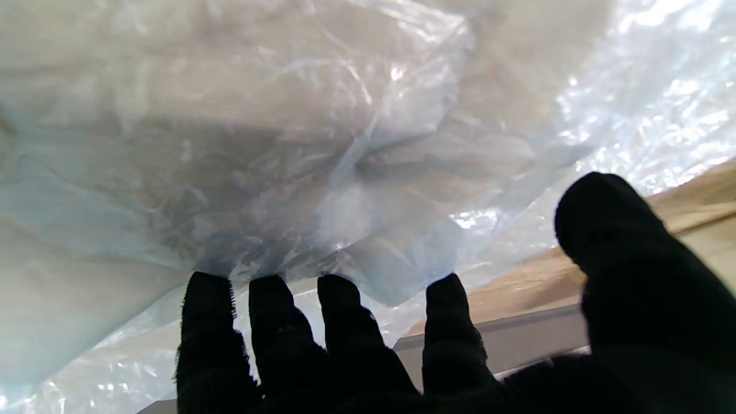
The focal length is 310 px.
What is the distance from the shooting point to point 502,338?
0.58 metres

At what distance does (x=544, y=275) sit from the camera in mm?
352

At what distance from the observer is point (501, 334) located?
587mm

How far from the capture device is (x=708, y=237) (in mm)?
370

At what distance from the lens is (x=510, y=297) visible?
1.381 feet
